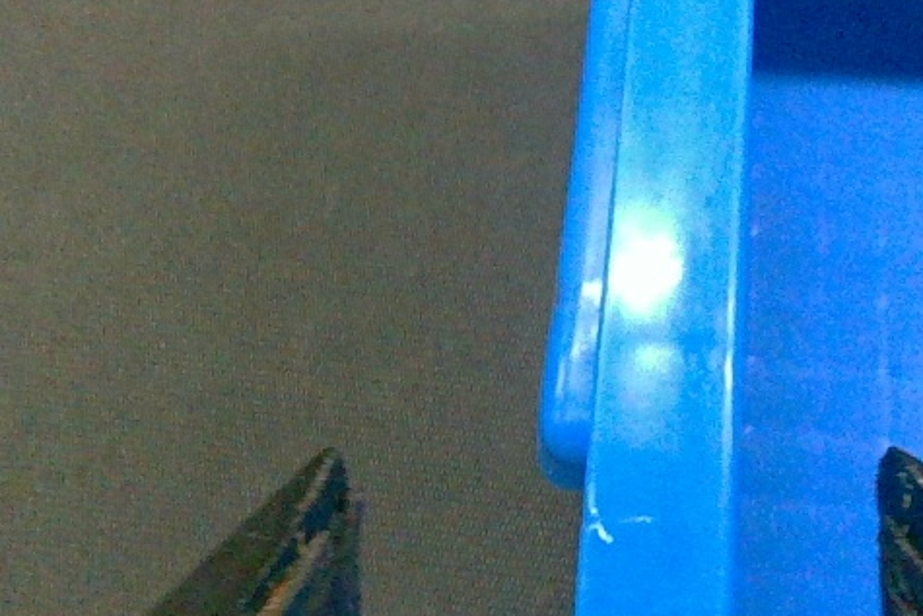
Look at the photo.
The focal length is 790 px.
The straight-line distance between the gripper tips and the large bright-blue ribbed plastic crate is 18.8 cm.
